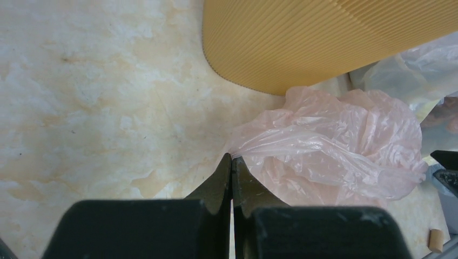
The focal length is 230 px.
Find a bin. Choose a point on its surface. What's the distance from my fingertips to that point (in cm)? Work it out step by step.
Where the fingertips would meet: at (232, 159), depth ≈ 14.9 cm
Bin: at (324, 38), depth ≈ 23.7 cm
Ahead = object depth - fingertip depth = 23.7 - 14.9 = 8.8 cm
Right of the fingertips ≈ 9.3 cm
Down from the fingertips ≈ -11.3 cm
Straight-line distance = √(ahead² + right² + down²) = √(8.8² + 9.3² + (-11.3)²) = 17.1 cm
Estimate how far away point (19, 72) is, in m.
0.236
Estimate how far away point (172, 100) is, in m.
0.314
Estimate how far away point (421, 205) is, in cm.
58.9
